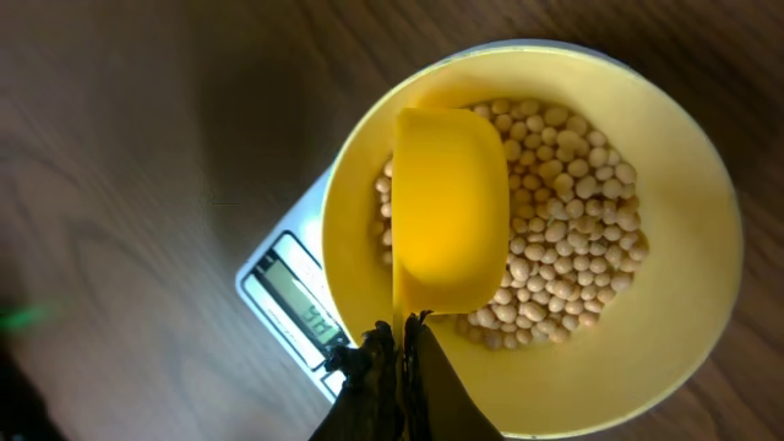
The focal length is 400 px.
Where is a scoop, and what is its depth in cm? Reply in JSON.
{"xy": [450, 188], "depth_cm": 10.2}
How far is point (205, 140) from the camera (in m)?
0.24
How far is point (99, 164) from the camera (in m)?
0.27
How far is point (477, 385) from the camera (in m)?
0.14
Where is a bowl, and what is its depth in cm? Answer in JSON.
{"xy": [551, 391], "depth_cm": 13.4}
